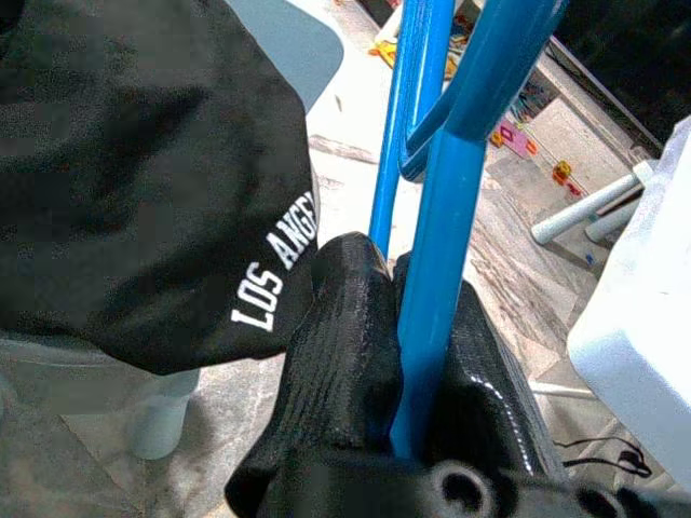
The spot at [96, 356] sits 22.2 centimetres from the camera.
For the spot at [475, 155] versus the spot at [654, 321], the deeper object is the spot at [654, 321].
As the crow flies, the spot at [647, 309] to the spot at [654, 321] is 1.3 centimetres.
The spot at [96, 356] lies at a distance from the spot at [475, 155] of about 22.5 centimetres.
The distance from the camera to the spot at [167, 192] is 23.6 centimetres.
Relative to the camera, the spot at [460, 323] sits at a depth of 6.8 centimetres.
